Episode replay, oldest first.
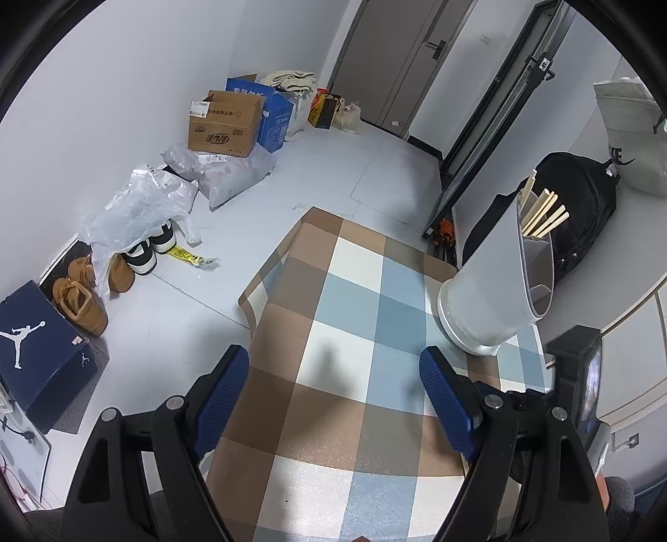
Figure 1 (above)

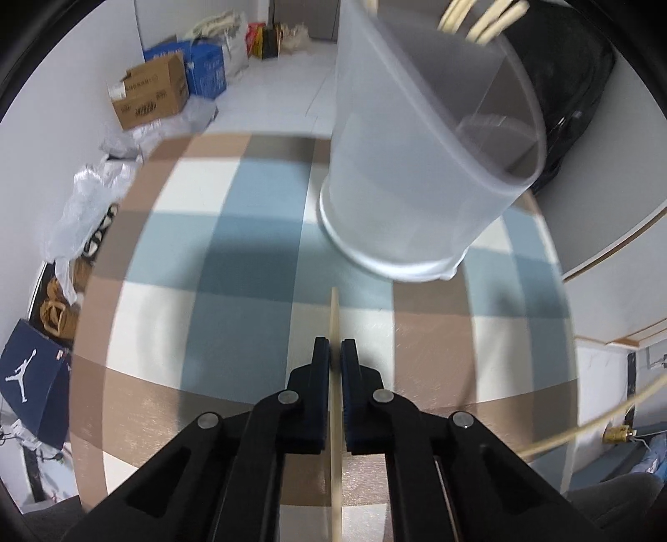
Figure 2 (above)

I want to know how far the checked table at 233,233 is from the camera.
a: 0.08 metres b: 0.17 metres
b
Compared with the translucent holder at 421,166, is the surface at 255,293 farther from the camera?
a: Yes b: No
a
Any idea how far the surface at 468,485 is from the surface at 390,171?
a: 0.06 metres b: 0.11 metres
b
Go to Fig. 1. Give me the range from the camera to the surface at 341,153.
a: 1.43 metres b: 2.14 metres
a
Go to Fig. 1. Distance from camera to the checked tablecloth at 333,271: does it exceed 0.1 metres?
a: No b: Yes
b
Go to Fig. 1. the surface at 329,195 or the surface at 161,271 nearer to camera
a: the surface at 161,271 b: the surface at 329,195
a
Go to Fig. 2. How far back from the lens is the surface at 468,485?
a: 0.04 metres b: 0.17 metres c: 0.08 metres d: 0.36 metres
a
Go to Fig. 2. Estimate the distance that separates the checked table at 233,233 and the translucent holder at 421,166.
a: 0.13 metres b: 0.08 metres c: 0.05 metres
a
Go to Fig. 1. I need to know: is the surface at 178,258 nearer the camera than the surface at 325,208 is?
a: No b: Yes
b
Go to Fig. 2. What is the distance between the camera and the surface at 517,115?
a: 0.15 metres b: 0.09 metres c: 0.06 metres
b
